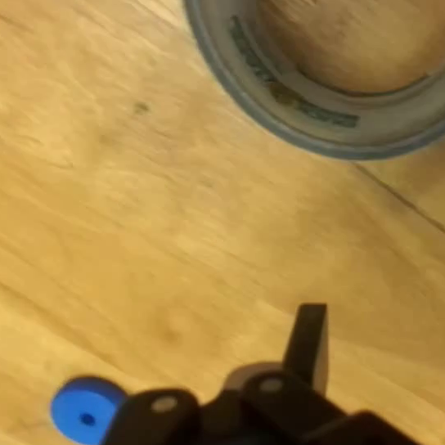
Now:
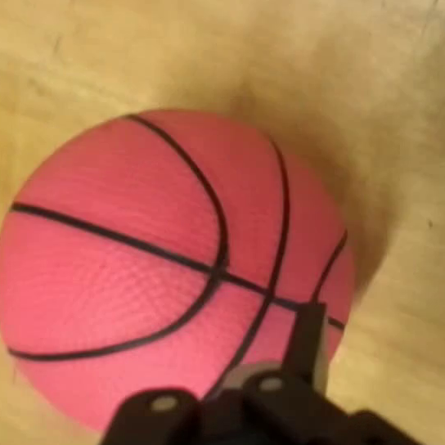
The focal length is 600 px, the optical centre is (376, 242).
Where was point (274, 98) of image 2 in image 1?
out of view
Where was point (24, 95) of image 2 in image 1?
out of view
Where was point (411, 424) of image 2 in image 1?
out of view
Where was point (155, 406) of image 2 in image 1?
on the gripper
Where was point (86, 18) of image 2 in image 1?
out of view
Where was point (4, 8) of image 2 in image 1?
out of view
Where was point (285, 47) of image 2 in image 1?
out of view
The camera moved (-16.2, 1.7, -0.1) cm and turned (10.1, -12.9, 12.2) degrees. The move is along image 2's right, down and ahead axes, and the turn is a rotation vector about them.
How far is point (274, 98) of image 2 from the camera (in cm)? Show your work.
In image 1: out of view, so can't triangulate
Depth ≈ 25.3 cm
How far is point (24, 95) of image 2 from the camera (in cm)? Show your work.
In image 1: out of view, so can't triangulate
Depth ≈ 27.1 cm
